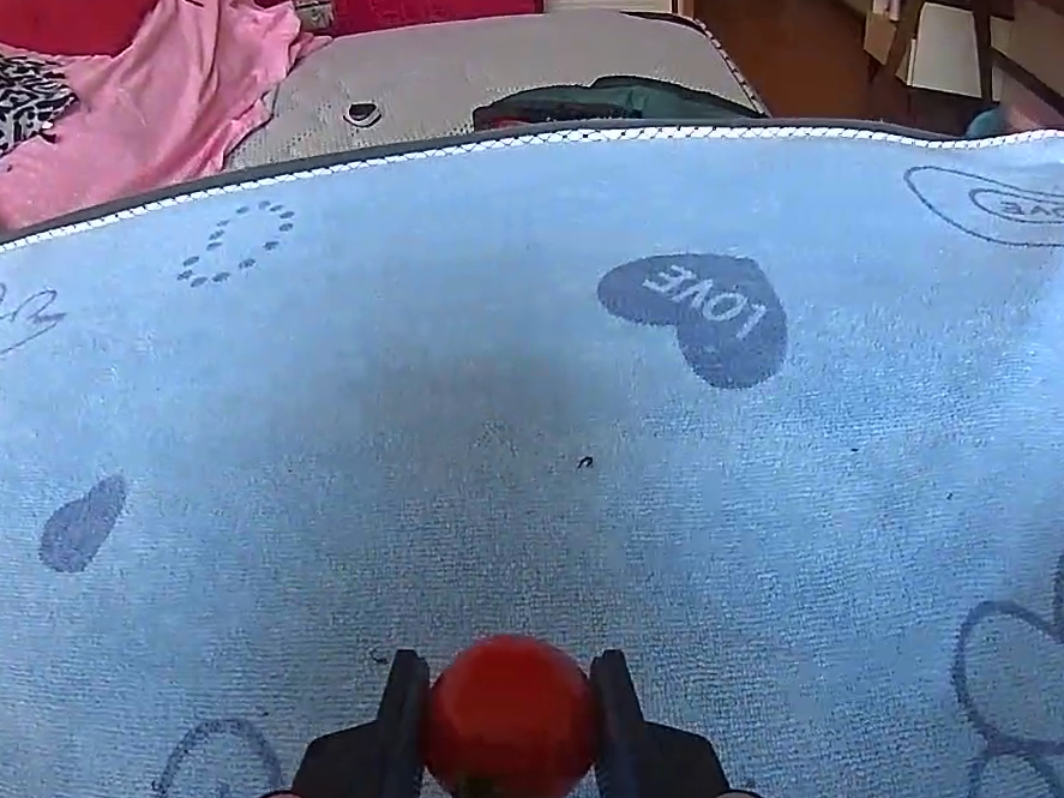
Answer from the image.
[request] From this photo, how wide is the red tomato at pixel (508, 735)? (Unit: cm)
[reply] 2.8cm
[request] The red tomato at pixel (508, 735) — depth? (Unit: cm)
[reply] 10.5cm
